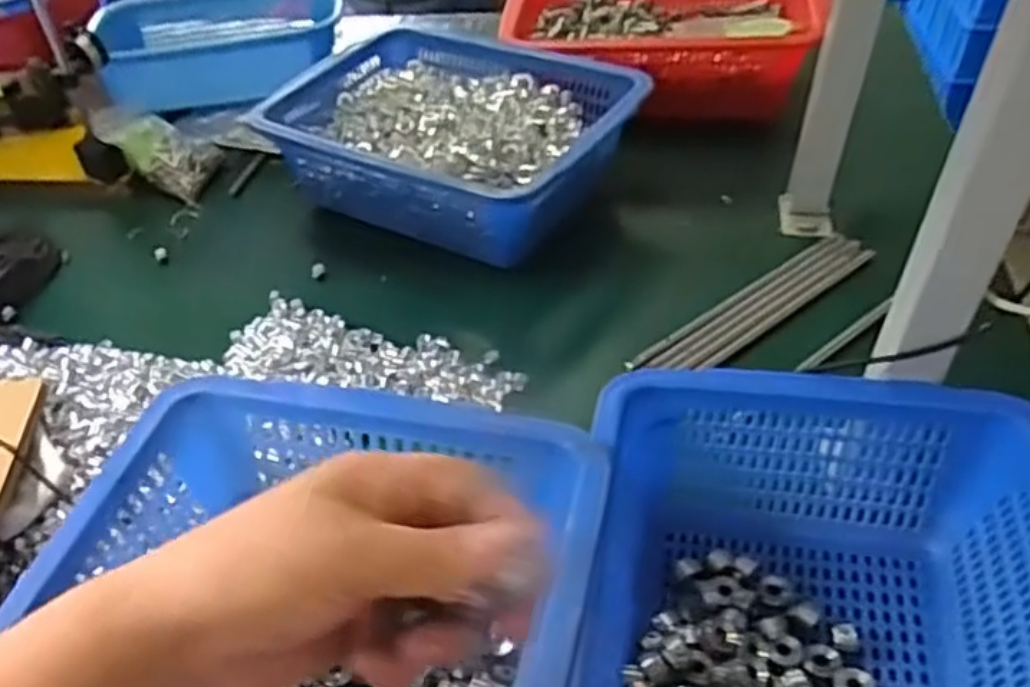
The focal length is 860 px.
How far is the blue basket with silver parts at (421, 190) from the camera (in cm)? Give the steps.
Edges: (266, 98), (585, 203)
Actual span ≈ 31.8 cm
Span in pixels = √((585 - 266)² + (203 - 98)²) = 336 px
Distance from the camera = focal length · actual span / span in pixels = 860 · 31.8 / 336 = 81.4 cm
